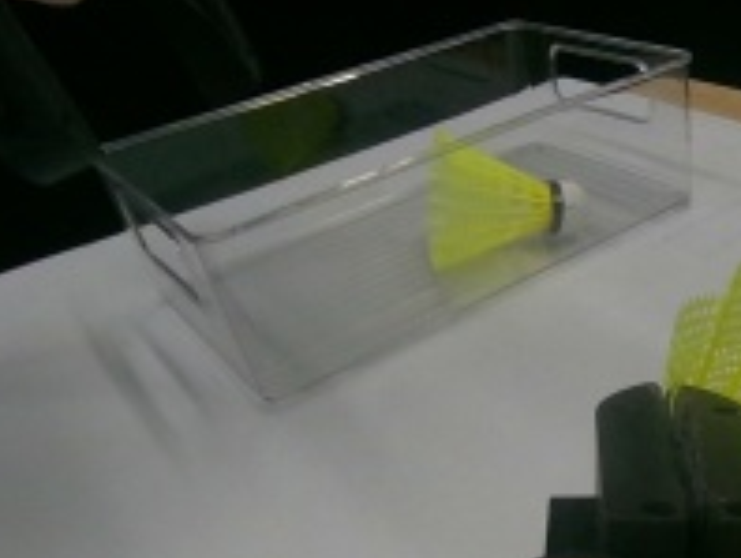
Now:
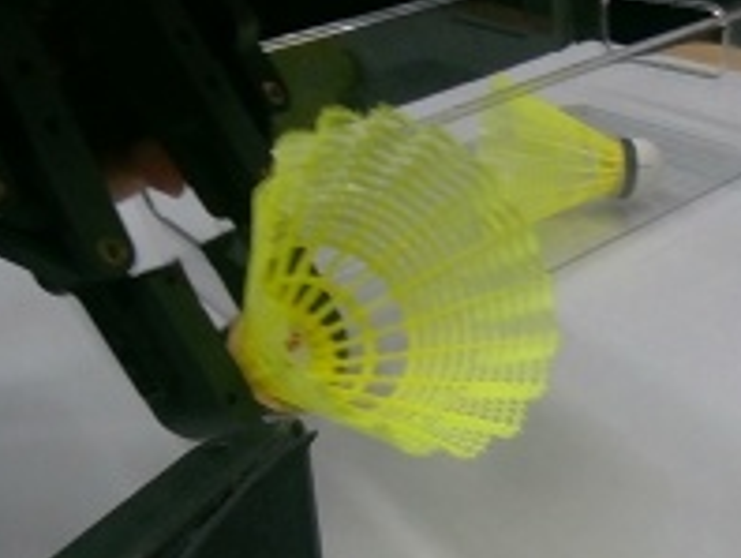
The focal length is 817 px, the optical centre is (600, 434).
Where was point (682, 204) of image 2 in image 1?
[608, 237]
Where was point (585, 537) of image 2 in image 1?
[474, 519]
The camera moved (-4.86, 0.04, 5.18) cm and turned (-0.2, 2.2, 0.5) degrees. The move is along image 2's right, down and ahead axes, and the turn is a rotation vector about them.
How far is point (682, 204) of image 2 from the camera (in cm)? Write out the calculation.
Same point in image 1: (608, 237)
Lens distortion: small
Without the rotation = (608, 237) rotated by (0.2, -2.2, -0.5) degrees = (575, 234)
Parallax in x = 575 − 682 = -107 px
Pixels from centre = 575 − 600 = -25 px
Depth = (focal length × move right − pixels from centre × move ahead) ÷ parallax = (817 × (-4.86) − (-25) × 5.18) ÷ (-107) = (-3970.62 − (-129.5)) ÷ (-107) = -3841.12 ÷ (-107) = 35.9 cm
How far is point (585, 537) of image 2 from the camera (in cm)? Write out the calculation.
Same point in image 1: (474, 519)
Lens distortion: small
Without the rotation = (474, 519) rotated by (0.2, -2.2, -0.5) degrees = (442, 518)
Parallax in x = 442 − 585 = -143 px
Pixels from centre = 442 − 600 = -158 px
Depth = (focal length × move right − pixels from centre × move ahead) ÷ parallax = (817 × (-4.86) − (-158) × 5.18) ÷ (-143) = (-3970.62 − (-818.44)) ÷ (-143) = -3152.18 ÷ (-143) = 22.0 cm
